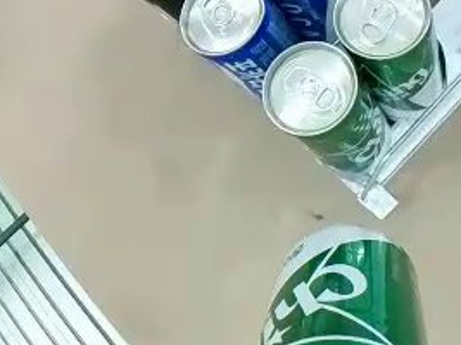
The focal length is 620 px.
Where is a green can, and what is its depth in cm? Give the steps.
Pixel: (316, 99)
Opposite edges: (302, 140), (357, 69)
Size in pixels = sqrt((357 - 302)^2 + (140 - 69)^2) = 90 px
True size ≈ 4.7 cm
Depth = focal length * true size / size in pixels = 620 * 4.7 / 90 = 32.4 cm
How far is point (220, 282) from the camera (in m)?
0.477
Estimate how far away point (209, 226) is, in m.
0.482
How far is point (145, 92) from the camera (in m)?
0.506
